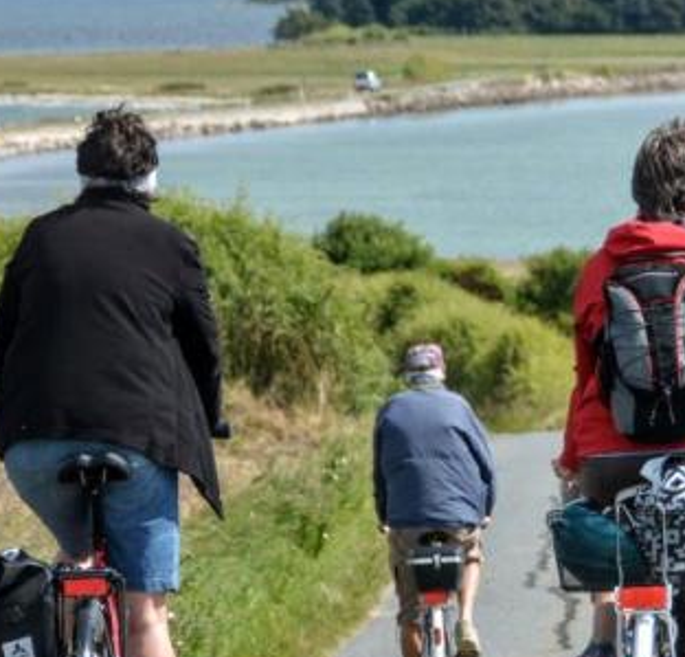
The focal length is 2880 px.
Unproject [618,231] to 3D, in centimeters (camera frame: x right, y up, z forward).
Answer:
(74, 26, 774)

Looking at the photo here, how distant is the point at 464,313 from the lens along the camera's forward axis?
185 ft

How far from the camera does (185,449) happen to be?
25.2ft

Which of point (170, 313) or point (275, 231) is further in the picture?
point (275, 231)

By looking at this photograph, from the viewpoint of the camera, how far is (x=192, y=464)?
767 centimetres

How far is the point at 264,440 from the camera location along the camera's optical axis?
32093mm

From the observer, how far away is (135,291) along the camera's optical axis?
7685mm

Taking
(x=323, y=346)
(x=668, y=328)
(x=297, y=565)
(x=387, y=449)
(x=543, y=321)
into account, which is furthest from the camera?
(x=543, y=321)

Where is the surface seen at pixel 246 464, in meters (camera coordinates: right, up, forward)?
(-0.97, -1.38, 29.19)

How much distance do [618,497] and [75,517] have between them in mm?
1452

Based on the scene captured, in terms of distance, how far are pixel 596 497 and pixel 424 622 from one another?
491 centimetres

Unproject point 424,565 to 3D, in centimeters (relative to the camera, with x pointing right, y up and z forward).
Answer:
(37, -106, 1283)

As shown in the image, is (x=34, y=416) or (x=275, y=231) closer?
(x=34, y=416)

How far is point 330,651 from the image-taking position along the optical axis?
16.6 meters

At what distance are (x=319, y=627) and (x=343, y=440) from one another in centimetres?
987

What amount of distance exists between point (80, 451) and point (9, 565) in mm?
429

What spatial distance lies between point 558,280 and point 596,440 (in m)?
62.6

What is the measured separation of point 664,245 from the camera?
7.69 m

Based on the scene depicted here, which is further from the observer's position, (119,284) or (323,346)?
(323,346)

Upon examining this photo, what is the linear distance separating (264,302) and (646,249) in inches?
1068

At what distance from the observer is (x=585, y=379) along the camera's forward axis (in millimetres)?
7811

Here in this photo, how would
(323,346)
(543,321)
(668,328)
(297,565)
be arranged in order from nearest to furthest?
(668,328), (297,565), (323,346), (543,321)

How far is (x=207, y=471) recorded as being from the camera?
7758mm
